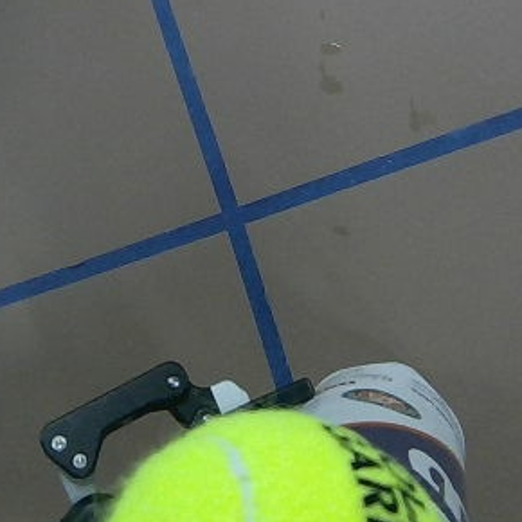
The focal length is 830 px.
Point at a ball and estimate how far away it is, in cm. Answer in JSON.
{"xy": [265, 495], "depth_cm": 12.8}
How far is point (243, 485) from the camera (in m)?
0.129
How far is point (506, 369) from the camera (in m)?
0.401
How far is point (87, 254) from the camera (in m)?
0.469
